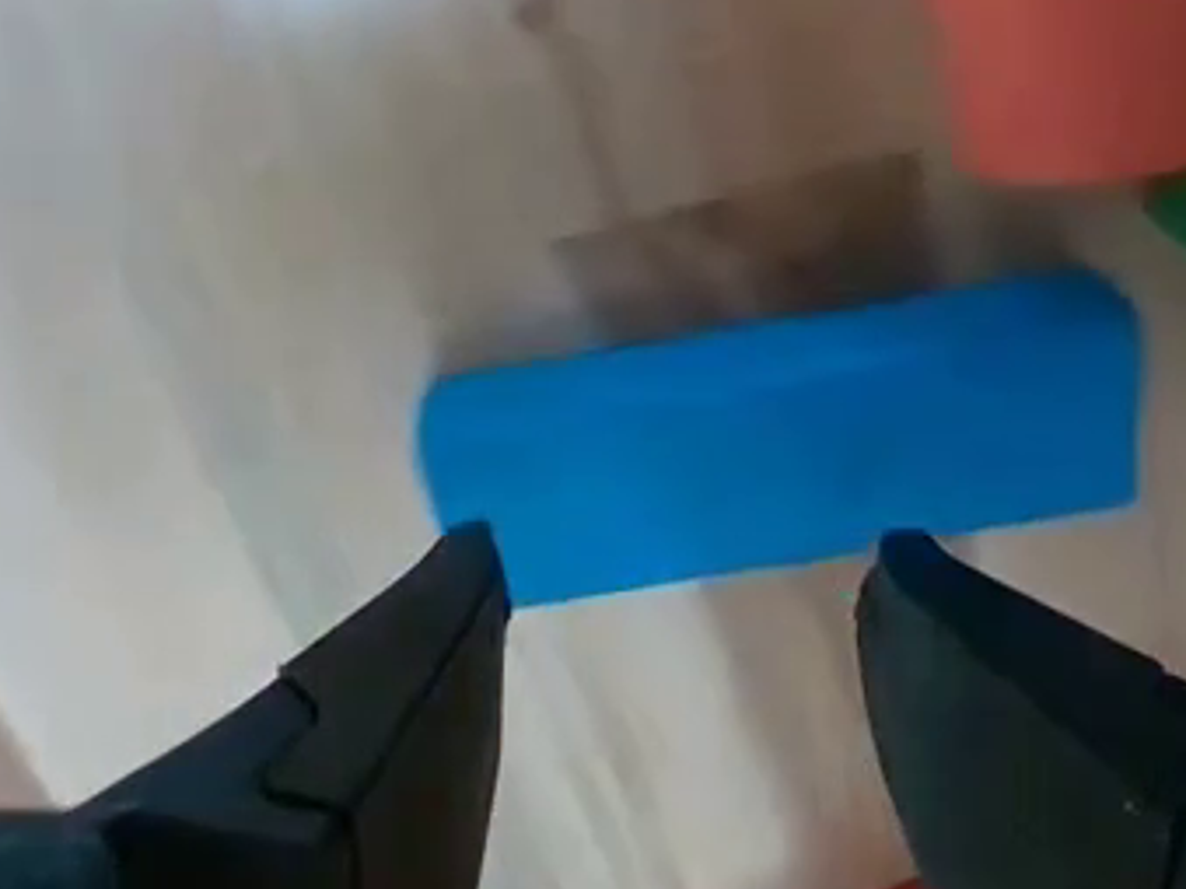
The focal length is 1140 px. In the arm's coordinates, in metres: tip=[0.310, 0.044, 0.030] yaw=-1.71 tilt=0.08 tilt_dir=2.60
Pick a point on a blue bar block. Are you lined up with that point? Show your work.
Blue bar block: at (736, 449)
Going straight down, the gripper lands at: (669, 521)
Error right in the picture ≈ 0.007 m
Error up in the picture ≈ 0.009 m
Picture right, in the arm's axes = (cos(yaw), sin(yaw)) = (cos(-1.71), sin(-1.71)) = (-0.139, -0.990)
Picture up, in the arm's axes = (-sin(yaw), cos(yaw)) = (0.990, -0.139)
Move = error right × picture right + error up × picture up = 0.007 × (-0.139, -0.990) + 0.009 × (0.990, -0.139) = (0.008, -0.008) m
Target = tip + move = (0.310, 0.044) + (0.008, -0.008) = (0.318, 0.036) m
Length of the move = √(0.008² + (-0.008)²) = 0.011 m
Lined up (within 0.02 m)? 0.011 < 0.02, so yes
